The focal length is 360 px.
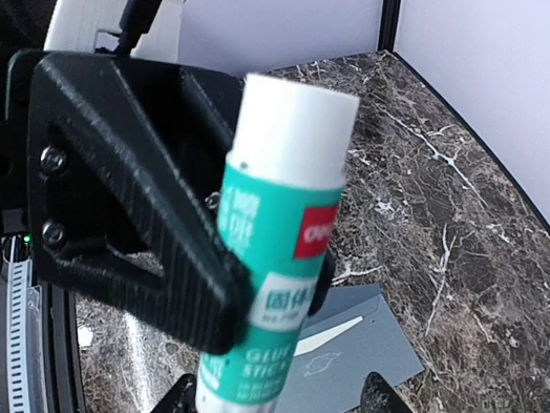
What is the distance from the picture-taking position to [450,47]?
23.83 inches

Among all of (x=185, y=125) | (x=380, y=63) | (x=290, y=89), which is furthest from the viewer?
(x=380, y=63)

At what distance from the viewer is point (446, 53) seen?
2.040ft

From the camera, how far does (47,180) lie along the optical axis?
3.13 inches

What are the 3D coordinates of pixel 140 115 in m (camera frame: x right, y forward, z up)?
(-0.029, 0.072, 0.020)

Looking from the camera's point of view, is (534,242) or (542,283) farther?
(534,242)

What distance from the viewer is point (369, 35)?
79.2 cm

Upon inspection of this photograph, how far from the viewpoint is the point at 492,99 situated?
0.54 m

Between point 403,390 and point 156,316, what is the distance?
38.4 centimetres

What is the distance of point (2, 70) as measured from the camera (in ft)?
0.27

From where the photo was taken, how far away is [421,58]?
70.9cm

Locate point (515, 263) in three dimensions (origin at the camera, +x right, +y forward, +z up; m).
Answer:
(0.347, 0.434, -0.081)

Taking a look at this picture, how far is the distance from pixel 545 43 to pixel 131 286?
0.60 metres

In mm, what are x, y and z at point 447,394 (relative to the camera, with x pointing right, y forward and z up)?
(43, 75, -47)

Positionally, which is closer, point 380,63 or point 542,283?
point 542,283

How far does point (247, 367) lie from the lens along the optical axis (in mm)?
61

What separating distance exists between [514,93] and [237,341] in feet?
2.06

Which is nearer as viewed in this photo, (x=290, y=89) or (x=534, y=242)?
(x=290, y=89)

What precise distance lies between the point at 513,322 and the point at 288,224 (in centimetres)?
47.9

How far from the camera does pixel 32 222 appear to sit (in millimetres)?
85

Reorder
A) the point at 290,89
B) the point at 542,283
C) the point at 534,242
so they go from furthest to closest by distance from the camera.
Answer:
the point at 534,242
the point at 542,283
the point at 290,89

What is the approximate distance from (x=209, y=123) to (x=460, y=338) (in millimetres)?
420

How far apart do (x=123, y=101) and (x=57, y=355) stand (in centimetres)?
46.2
